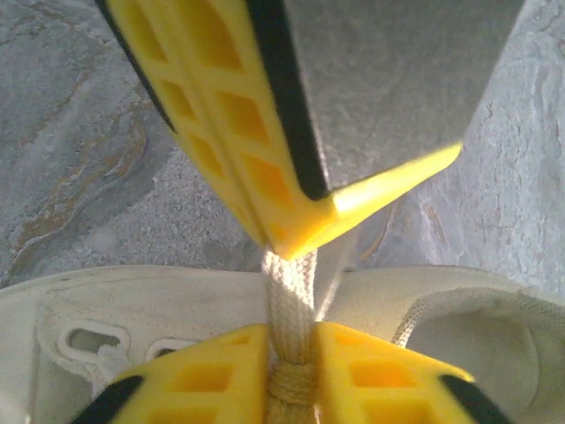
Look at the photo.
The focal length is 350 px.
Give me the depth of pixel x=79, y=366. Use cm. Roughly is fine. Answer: 11
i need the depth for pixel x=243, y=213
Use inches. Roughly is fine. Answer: 3
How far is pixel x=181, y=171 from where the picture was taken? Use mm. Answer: 188
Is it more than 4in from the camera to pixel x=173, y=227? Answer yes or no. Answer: Yes.
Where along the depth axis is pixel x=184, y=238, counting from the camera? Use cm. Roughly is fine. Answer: 18
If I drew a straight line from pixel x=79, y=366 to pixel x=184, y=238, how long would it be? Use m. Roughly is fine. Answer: 0.08
